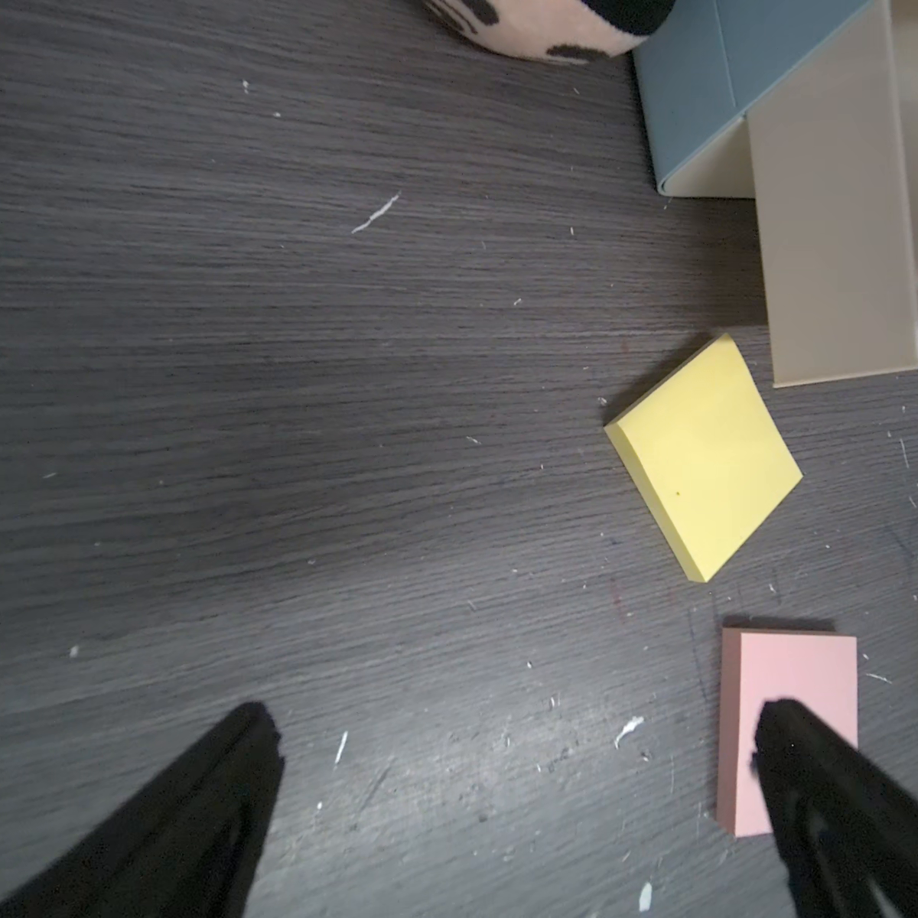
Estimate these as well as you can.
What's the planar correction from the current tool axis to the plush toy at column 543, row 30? 1.3 cm right / 12.7 cm up.
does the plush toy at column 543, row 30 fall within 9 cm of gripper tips No.
